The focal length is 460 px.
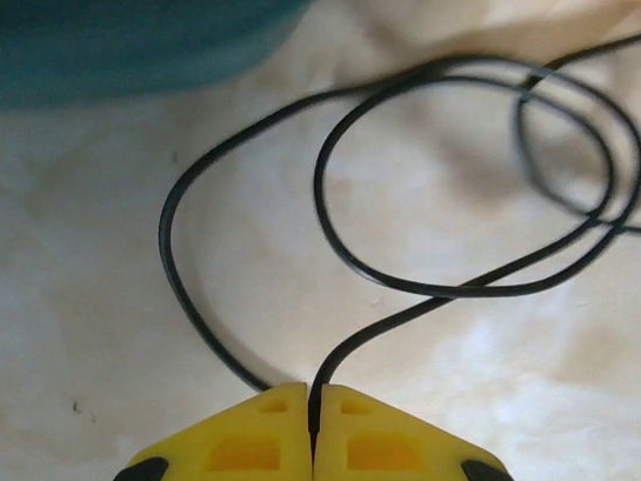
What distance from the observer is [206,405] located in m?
0.139

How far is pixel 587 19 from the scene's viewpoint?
5.72 inches

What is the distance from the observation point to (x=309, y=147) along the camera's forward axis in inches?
5.43

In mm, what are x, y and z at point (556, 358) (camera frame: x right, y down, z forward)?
(77, 38, 151)

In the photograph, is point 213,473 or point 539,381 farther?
point 539,381

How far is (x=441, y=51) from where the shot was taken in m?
0.141

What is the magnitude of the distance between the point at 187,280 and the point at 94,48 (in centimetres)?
7.0

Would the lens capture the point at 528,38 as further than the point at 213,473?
Yes

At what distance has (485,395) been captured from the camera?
0.149m

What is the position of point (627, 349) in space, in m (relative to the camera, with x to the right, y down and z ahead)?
(0.102, 0.036, 0.154)

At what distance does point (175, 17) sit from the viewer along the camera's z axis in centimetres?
12.9

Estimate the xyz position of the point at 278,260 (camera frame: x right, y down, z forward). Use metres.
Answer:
(-0.013, 0.006, 0.139)

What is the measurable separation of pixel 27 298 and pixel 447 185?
5.08 inches

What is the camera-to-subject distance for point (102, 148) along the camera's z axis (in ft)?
0.430

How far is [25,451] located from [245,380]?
0.068 metres

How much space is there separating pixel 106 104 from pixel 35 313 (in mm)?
64

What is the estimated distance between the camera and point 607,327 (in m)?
0.152

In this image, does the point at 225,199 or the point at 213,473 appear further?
the point at 225,199

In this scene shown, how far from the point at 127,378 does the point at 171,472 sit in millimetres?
84

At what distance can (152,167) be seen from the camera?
0.436 ft

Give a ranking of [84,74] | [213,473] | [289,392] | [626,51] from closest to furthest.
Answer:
1. [213,473]
2. [289,392]
3. [84,74]
4. [626,51]

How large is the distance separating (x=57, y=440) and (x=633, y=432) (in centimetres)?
18.5

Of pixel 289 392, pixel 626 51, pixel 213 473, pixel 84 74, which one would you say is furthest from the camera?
pixel 626 51
